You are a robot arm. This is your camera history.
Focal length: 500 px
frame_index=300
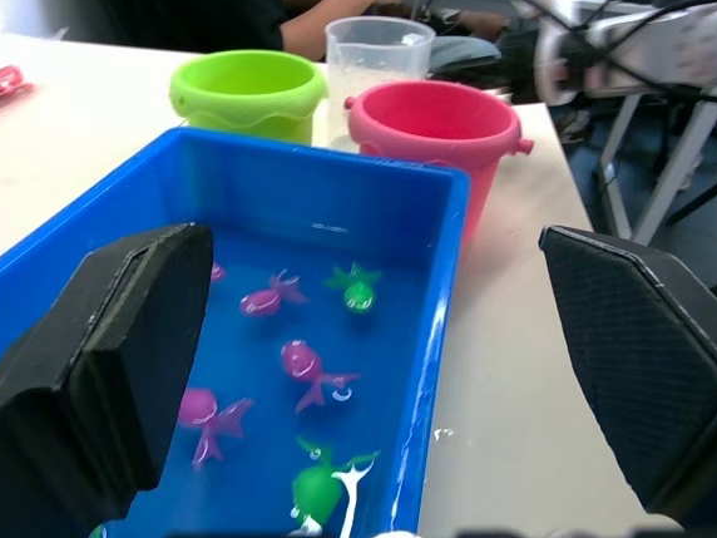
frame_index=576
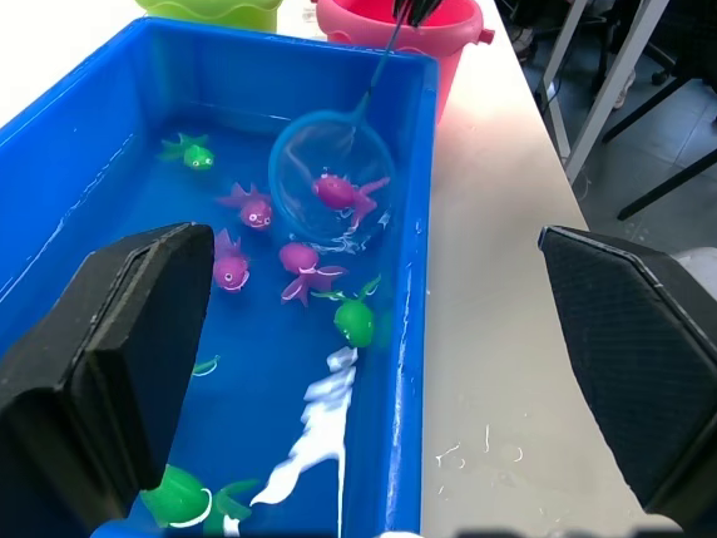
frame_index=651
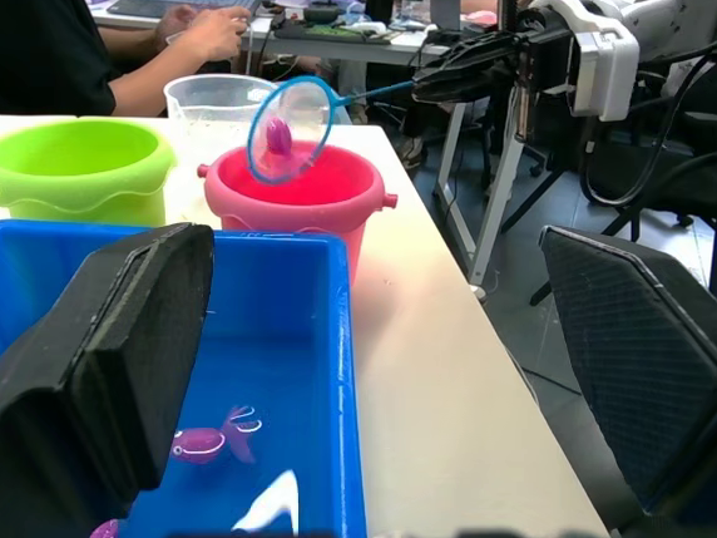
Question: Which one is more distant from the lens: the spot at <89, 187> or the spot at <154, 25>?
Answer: The spot at <154, 25>

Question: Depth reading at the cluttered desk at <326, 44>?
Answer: About 105.3 centimeters

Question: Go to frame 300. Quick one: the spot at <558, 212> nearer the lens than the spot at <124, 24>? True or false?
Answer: True

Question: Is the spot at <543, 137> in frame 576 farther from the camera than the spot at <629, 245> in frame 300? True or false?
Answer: True

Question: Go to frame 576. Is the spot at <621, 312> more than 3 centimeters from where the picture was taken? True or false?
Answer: True

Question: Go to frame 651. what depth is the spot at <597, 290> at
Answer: About 8.0 centimeters

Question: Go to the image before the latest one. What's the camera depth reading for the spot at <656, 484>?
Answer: About 6.7 centimeters

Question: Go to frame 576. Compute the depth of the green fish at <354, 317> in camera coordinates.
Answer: About 21.6 centimeters

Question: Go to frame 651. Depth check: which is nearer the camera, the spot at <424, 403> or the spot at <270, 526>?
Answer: The spot at <270, 526>

